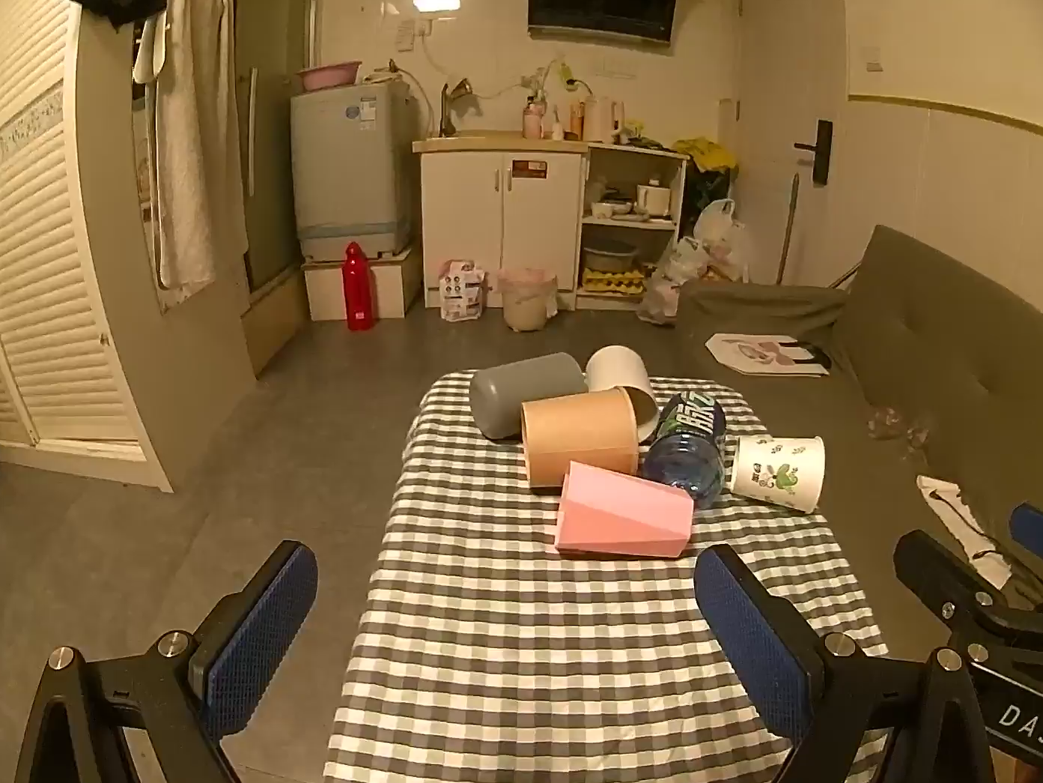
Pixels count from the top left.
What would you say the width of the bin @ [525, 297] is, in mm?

Around 226mm, I'd say.

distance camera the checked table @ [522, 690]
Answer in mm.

Depth: 243mm.

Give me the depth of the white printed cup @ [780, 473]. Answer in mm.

I'd say 346mm.

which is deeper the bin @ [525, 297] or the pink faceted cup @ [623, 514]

The bin lies farther out.

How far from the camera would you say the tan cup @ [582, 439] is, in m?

Its depth is about 0.358m.

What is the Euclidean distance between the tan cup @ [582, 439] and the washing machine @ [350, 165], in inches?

I'd say 71.2in.

